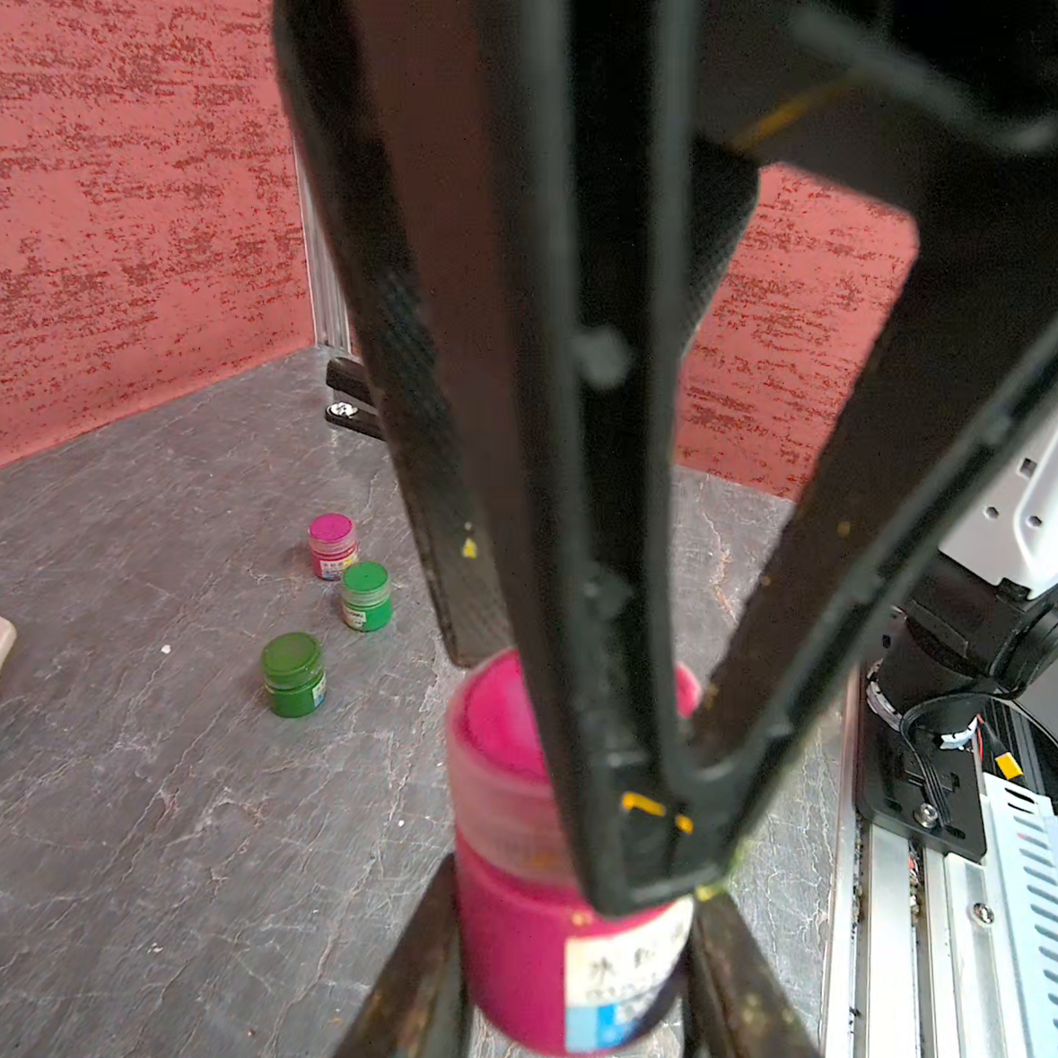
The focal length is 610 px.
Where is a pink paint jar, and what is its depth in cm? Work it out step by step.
Location: (521, 953)
Endpoints: (447, 763), (645, 1033)
Apparent size = sqrt((645 - 447)^2 + (1033 - 763)^2) = 335 px
Real size ≈ 3.8 cm
Distance = focal length * real size / apparent size = 610 * 3.8 / 335 = 6.9 cm
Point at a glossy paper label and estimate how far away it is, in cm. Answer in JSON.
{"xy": [625, 971], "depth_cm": 6.8}
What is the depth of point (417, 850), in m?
0.318
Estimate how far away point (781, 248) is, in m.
0.609
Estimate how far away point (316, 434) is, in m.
0.631
